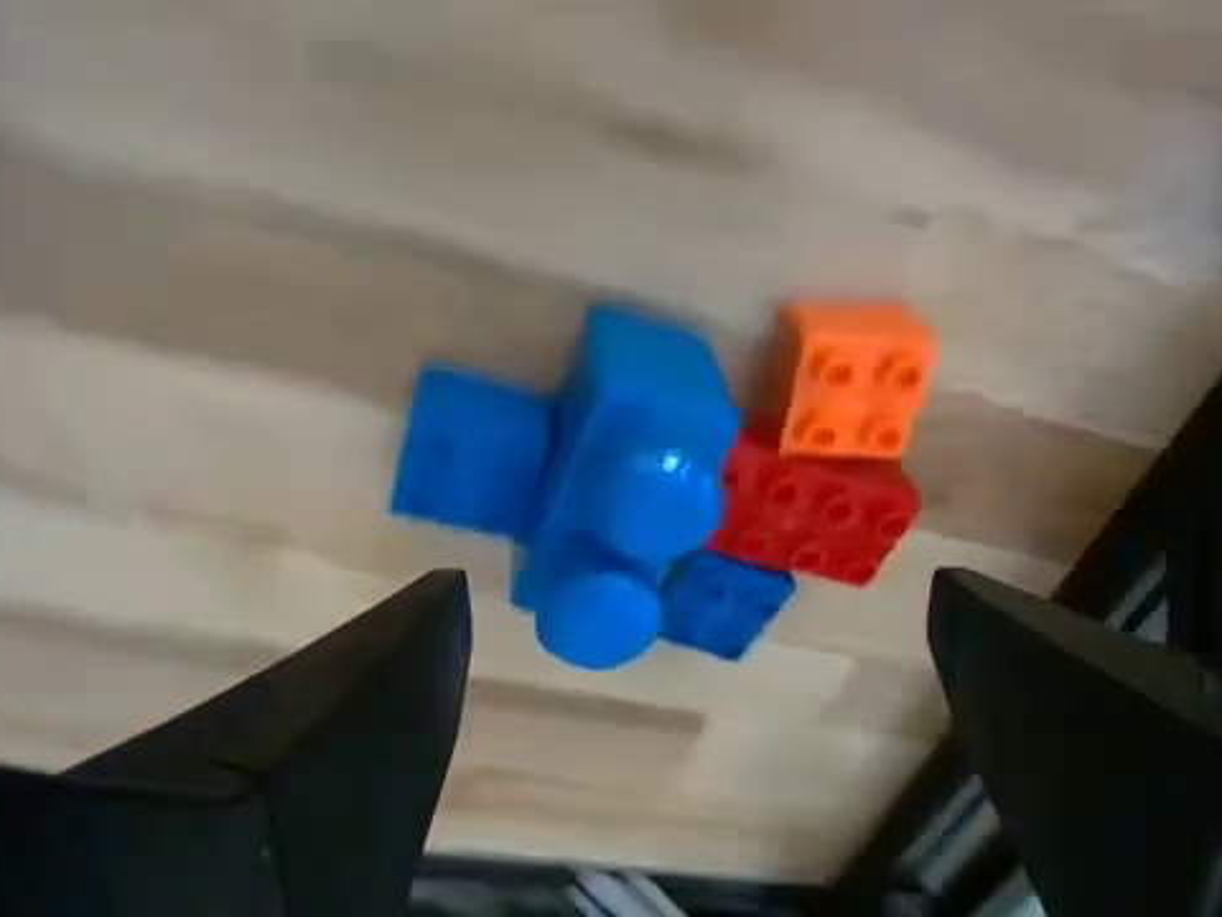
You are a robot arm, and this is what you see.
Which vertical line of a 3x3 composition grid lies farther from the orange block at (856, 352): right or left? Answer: left
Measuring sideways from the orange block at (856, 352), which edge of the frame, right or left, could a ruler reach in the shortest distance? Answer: right
